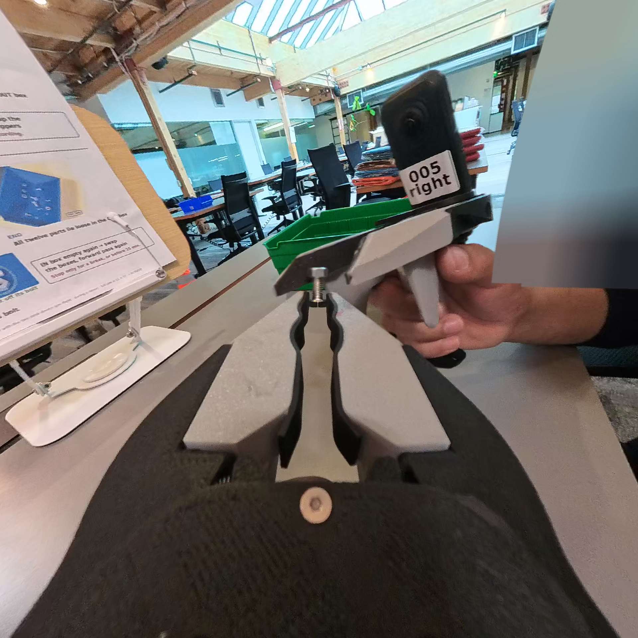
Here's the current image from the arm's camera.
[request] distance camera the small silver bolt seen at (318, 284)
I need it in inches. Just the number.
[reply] 5.3
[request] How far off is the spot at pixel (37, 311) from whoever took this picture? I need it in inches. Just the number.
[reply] 11.1
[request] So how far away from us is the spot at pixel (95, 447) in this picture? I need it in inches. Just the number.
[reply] 11.6
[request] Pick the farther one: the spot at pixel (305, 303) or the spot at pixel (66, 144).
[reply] spot at pixel (66, 144)
